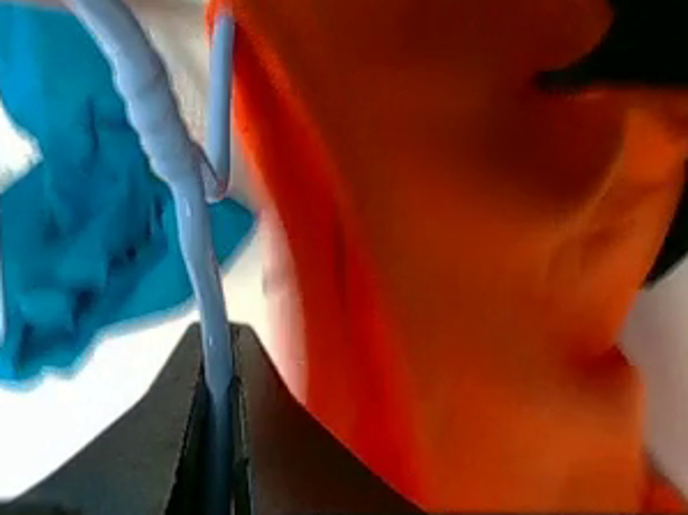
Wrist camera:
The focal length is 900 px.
Operator: What distance separates point x=28, y=373 from the camera (centimetres)? Answer in JSON.
Robot: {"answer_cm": 58.5}
Operator: Straight-line distance, point x=81, y=185 to point x=37, y=157 (centimetres)? Answer in JSON.
Robot: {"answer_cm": 9.8}
Operator: What's the depth to point x=624, y=81 (centimetres)? Answer in JSON.
Robot: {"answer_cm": 47.7}
Operator: What distance separates point x=37, y=157 from the camera (centimetres)? Answer in JSON.
Robot: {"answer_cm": 70.8}
Operator: What depth does the camera see point x=81, y=185 at (centimetres)? Answer in JSON.
Robot: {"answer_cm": 63.5}
Operator: How much further from the camera does point x=268, y=277 appear to be than point x=240, y=373 (centimetres)? Answer in JSON.
Robot: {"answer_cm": 49.6}
